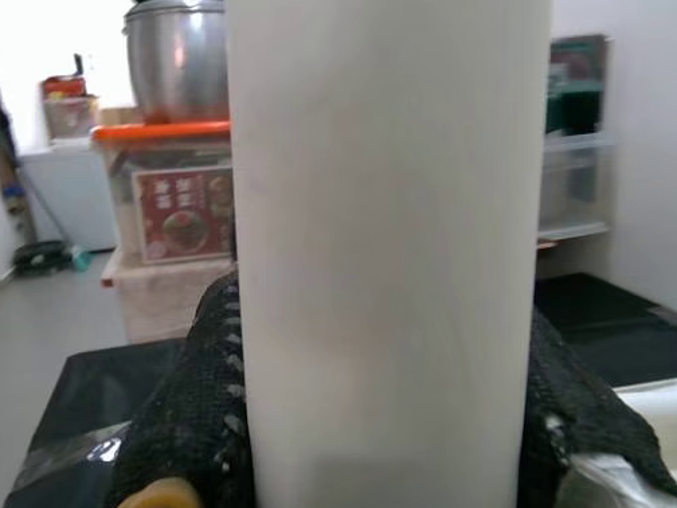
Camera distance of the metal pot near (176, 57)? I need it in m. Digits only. 1.100
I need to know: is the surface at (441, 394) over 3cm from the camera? Yep.
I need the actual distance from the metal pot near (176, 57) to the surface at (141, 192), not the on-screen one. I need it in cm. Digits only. 29.1
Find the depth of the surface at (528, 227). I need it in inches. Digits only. 2.5
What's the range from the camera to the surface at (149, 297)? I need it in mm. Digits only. 1113
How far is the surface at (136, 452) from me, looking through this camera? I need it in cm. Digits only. 5.6
